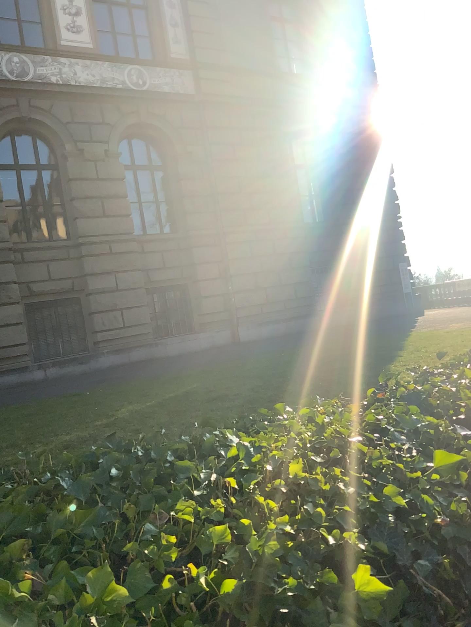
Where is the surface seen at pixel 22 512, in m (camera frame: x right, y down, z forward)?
(-0.38, 0.37, 0.94)

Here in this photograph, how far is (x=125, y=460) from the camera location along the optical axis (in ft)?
3.62

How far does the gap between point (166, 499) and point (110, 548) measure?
14cm

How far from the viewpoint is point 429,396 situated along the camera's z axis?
1.56 metres

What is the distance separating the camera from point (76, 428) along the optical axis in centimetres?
473

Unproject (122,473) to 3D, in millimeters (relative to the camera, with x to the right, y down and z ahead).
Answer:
(-224, 333, 1044)

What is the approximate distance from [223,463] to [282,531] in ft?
0.84

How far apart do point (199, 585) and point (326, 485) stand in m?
0.34

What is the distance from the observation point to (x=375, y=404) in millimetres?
1544

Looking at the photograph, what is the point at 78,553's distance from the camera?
2.72 feet

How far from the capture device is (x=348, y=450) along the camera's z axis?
1166 millimetres

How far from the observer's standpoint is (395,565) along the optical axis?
85 cm

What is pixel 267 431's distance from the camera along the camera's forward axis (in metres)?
1.28

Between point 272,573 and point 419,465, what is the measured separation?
0.45 meters

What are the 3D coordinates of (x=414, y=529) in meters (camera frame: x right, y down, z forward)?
(0.32, 0.40, 0.93)

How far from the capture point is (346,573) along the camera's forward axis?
85cm
